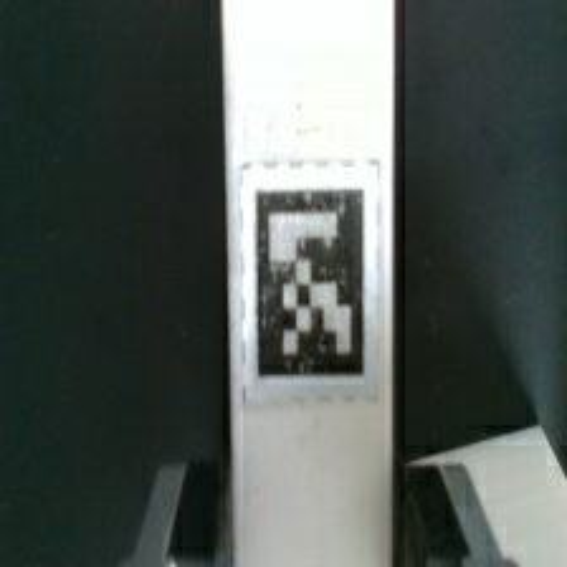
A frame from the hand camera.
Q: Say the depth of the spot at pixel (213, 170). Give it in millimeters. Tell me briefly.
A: 147 mm from the camera.
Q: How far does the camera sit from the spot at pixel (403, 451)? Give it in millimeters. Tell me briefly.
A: Close to 167 mm.
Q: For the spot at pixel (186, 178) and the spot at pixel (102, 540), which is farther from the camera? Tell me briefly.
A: the spot at pixel (102, 540)
